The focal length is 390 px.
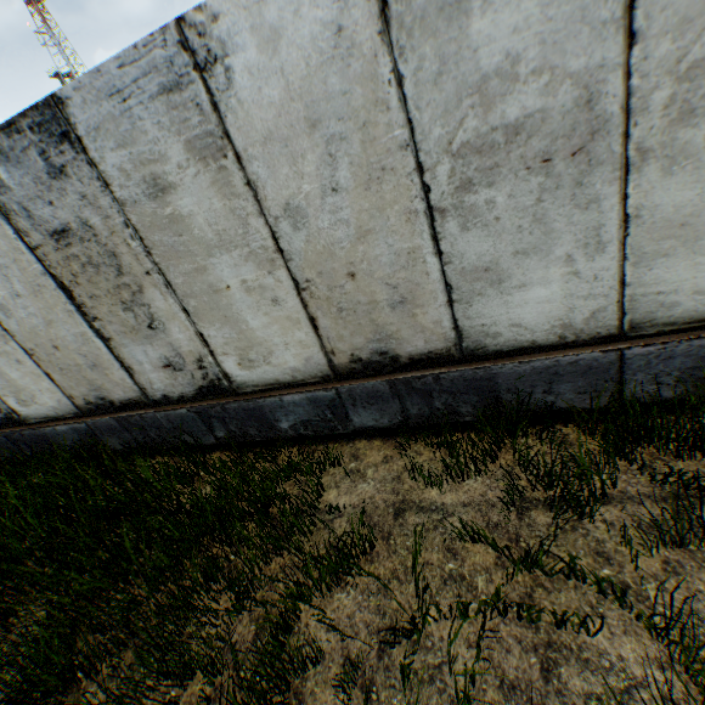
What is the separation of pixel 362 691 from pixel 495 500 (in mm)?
1645

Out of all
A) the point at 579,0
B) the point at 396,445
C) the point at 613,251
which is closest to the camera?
the point at 579,0

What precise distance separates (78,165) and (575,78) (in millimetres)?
3584

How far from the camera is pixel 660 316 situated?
292 centimetres

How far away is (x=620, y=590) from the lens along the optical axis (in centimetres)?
225

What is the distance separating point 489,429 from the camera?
348 centimetres

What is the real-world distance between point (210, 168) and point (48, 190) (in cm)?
158

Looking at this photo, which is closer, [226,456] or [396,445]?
[396,445]

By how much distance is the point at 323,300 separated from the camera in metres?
3.39

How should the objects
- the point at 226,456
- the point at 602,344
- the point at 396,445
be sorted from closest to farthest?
1. the point at 602,344
2. the point at 396,445
3. the point at 226,456

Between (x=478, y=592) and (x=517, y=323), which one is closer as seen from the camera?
(x=478, y=592)

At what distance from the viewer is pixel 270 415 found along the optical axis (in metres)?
4.33

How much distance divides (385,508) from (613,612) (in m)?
1.71

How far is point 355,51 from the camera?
2340mm

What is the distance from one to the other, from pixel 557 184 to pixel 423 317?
4.31ft

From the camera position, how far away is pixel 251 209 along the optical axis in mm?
3034

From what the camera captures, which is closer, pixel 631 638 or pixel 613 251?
pixel 631 638

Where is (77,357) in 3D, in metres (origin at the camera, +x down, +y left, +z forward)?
(0.07, 3.22, 4.47)

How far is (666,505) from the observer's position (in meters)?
2.81

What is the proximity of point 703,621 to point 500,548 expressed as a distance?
109cm

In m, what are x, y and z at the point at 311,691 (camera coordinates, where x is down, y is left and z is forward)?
(2.23, 0.27, 2.56)

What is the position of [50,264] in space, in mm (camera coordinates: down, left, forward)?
(-861, 2959, 3740)

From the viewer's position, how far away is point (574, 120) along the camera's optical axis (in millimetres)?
2342
